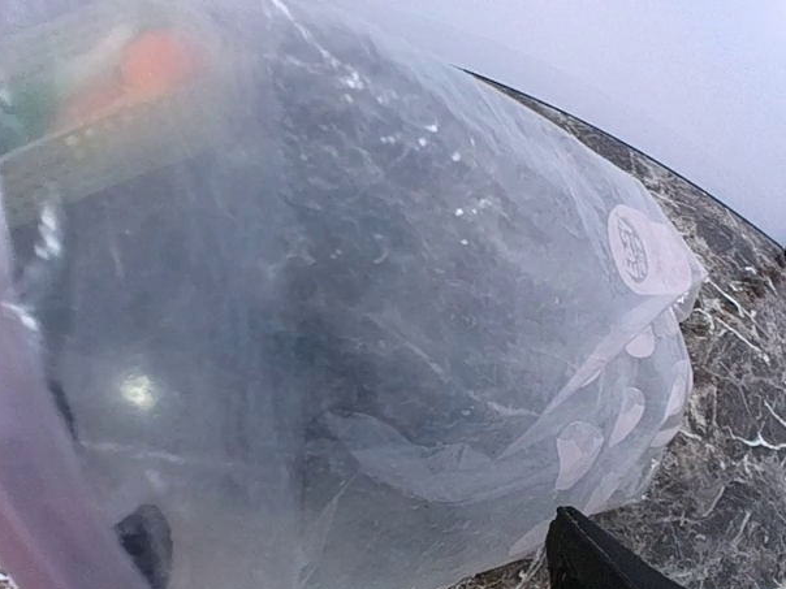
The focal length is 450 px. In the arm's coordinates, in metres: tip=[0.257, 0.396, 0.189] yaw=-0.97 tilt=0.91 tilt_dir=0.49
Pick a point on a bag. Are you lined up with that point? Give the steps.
Bag: pixel (383, 325)
Where the gripper would land if lowered vertically: (319, 524)
Gap right in the picture ≈ 0.042 m
Gap up in the picture ≈ 0.136 m
Picture right, in the arm's axes = (cos(yaw), sin(yaw)) = (cos(-0.97), sin(-0.97)) = (0.565, -0.825)
Picture up, in the arm's axes = (-sin(yaw), cos(yaw)) = (0.825, 0.565)
Move = gap right × picture right + gap up × picture up = 0.042 × (0.565, -0.825) + 0.136 × (0.825, 0.565) = (0.136, 0.042) m
Target = tip + move = (0.257, 0.396) + (0.136, 0.042) = (0.393, 0.438) m
Length of the move = √(0.136² + 0.042²) = 0.142 m
Lined up (within 0.02 m)? 0.142 ≥ 0.02, so no
